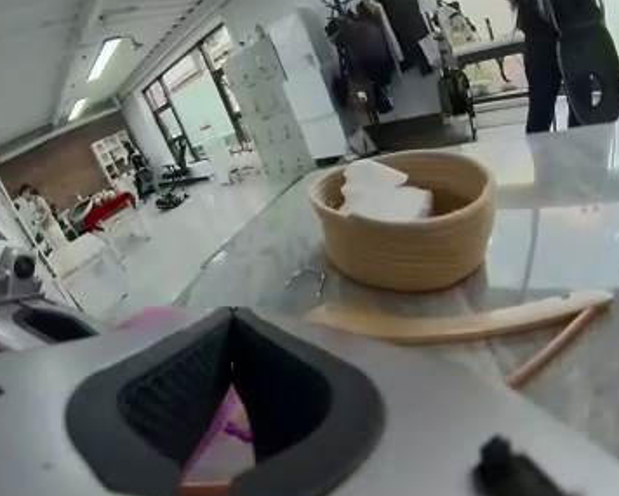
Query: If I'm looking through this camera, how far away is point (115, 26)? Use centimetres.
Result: 190.6 centimetres
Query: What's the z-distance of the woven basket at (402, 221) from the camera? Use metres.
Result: 0.230 metres
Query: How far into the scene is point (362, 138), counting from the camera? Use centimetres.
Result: 256.6 centimetres
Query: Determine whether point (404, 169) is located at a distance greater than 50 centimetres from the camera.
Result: no
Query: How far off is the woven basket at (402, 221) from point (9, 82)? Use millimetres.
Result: 4411 millimetres
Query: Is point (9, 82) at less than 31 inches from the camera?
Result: no
